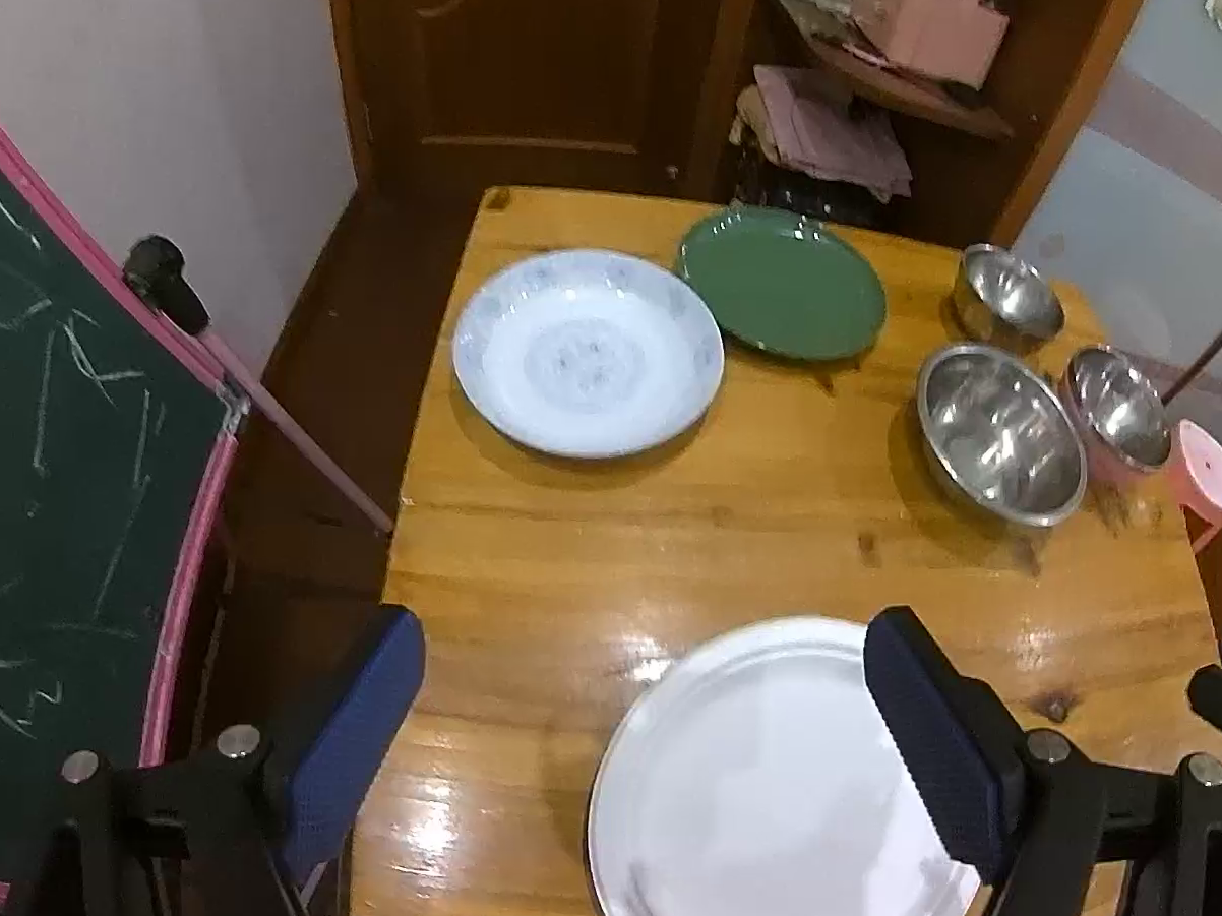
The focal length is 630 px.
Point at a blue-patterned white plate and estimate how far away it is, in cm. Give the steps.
Pixel: (587, 354)
Edges: (450, 355), (725, 355)
Size in pixels = 725 - 450 = 275 px
True size ~ 18.2 cm
Distance from the camera = focal length * true size / size in pixels = 630 * 18.2 / 275 = 41.7 cm
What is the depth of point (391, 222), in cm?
147.8
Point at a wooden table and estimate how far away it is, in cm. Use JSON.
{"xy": [643, 552], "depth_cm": 36.5}
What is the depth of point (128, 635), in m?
0.364
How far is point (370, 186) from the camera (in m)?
1.449
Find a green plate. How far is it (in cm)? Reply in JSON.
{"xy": [785, 283], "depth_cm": 49.5}
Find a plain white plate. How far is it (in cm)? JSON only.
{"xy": [765, 827], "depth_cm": 27.3}
